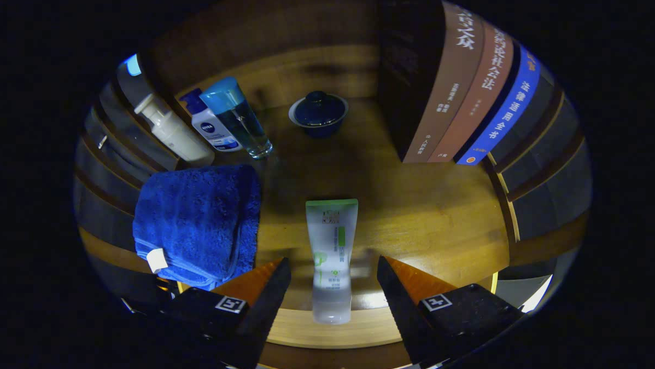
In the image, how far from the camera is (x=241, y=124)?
0.17 metres

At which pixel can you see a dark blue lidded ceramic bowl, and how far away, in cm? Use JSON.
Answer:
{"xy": [318, 113], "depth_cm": 19.9}

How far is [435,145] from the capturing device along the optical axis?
0.17m

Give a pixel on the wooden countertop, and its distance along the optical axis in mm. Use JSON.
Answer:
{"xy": [434, 222], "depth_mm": 170}

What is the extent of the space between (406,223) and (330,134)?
0.16 meters

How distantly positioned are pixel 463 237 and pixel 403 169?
4.80 inches

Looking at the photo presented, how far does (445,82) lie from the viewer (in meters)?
0.09

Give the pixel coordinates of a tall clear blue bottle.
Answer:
[238, 120]

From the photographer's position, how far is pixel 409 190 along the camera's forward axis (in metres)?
0.19

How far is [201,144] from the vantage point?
220 millimetres

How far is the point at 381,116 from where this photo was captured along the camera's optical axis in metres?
0.25

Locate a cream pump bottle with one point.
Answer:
(172, 131)

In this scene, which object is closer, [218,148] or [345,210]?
[345,210]

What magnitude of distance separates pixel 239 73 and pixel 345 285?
0.35m

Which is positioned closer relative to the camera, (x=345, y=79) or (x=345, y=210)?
(x=345, y=210)

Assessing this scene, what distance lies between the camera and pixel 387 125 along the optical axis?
9.50 inches

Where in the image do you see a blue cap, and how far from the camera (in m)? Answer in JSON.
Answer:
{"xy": [223, 94], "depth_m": 0.124}

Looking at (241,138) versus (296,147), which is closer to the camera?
(241,138)

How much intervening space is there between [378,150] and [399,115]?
61 millimetres

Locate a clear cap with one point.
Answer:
(332,307)

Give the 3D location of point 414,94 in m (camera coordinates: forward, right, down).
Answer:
(0.131, 0.079, -0.096)

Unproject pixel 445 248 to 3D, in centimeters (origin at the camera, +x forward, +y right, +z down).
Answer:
(15.4, 12.9, 7.9)

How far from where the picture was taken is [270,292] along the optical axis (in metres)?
0.09
